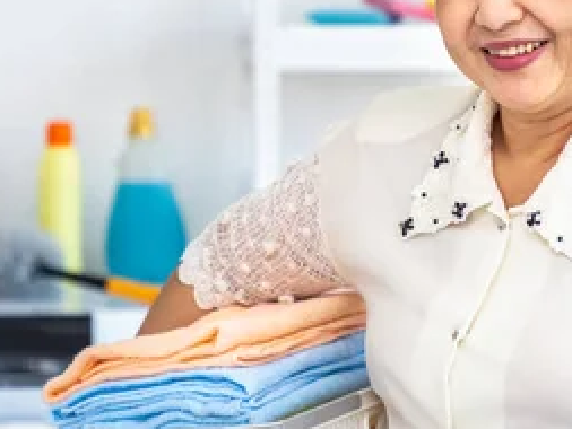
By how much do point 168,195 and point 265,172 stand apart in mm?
183

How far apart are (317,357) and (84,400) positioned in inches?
8.6

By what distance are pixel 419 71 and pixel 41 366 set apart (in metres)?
0.79

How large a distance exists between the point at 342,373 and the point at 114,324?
1196 millimetres

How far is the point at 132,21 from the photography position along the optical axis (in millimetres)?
3348

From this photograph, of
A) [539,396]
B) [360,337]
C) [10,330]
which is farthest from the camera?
[10,330]

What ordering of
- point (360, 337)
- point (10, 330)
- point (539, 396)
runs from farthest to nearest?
point (10, 330), point (360, 337), point (539, 396)

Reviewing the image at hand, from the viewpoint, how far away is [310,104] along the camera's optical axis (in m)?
3.38

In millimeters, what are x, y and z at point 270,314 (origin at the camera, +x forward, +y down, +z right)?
(1747, 91, -14)

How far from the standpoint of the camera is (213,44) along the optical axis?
132 inches

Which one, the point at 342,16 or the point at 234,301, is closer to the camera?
the point at 234,301

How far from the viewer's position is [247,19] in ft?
10.9

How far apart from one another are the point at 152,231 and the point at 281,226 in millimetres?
1430

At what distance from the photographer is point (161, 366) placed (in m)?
1.69

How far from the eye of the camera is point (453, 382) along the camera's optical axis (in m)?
1.60

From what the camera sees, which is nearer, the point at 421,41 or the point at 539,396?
the point at 539,396

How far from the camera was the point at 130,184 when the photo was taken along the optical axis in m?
3.21

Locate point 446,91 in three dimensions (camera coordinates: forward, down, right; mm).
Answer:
(1826, -118, 153)

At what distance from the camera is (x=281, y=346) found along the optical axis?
1.73 metres

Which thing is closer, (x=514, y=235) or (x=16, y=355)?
(x=514, y=235)

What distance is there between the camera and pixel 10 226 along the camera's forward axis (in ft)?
11.0

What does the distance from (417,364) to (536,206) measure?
168 mm

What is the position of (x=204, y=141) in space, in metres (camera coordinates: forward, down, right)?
(3.37, -0.13, -0.14)
